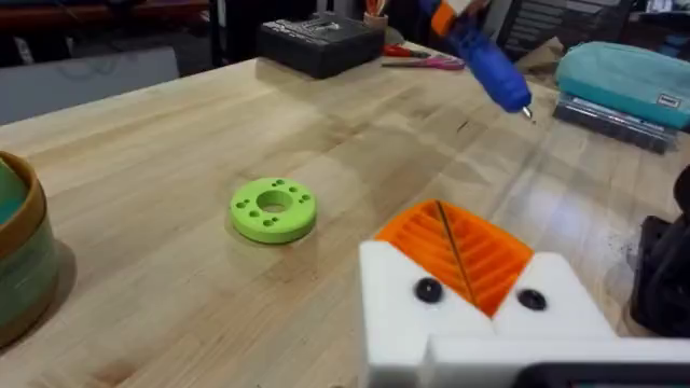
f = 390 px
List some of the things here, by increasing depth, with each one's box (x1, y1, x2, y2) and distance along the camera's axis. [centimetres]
1. pen holder: [0, 151, 57, 347], 26.4 cm
2. green round disc: [230, 178, 316, 244], 42.4 cm
3. blue glue gun: [420, 0, 532, 117], 44.5 cm
4. teal pencil case: [556, 42, 690, 129], 66.9 cm
5. black plastic part: [258, 13, 385, 79], 70.8 cm
6. pink scissors: [382, 56, 465, 71], 88.0 cm
7. pen holder: [363, 12, 388, 30], 92.3 cm

